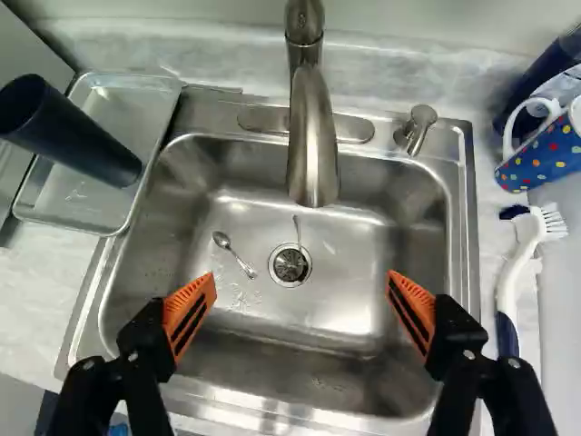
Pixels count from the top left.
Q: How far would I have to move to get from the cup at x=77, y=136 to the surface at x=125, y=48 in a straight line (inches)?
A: About 9.8 in.
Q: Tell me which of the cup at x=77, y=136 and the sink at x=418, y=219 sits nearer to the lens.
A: The cup.
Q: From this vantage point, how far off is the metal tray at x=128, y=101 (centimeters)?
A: About 44.5 cm.
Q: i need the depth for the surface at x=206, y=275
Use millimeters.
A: About 172 mm.
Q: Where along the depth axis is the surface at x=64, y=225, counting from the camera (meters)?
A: About 0.370 m.
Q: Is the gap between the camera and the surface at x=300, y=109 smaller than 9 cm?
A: No.
